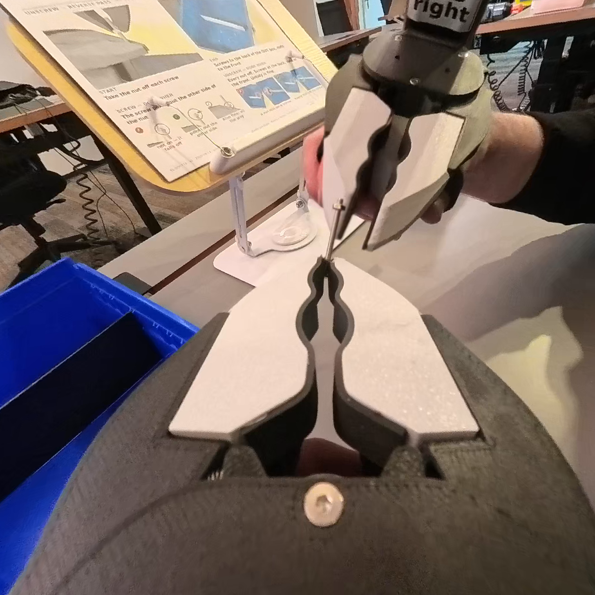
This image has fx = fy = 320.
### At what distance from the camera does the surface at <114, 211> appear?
281.6 cm, roughly.

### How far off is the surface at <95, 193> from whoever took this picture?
Its depth is about 332.1 cm.

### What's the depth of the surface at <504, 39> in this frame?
Roughly 132.7 cm from the viewpoint.

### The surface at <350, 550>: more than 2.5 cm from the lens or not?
Yes.

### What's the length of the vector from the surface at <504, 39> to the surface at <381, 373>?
Around 197.8 cm, point to point.

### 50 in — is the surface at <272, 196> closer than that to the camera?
Yes.

